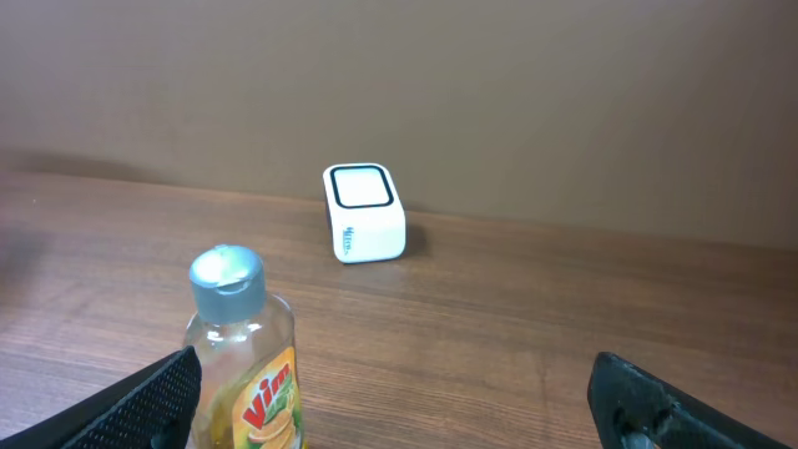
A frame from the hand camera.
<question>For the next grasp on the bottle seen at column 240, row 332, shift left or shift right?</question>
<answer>left</answer>
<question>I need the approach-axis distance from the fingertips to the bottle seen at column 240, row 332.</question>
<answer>7.6cm</answer>
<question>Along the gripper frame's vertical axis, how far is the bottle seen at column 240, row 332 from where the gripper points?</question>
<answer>5.2cm down</answer>
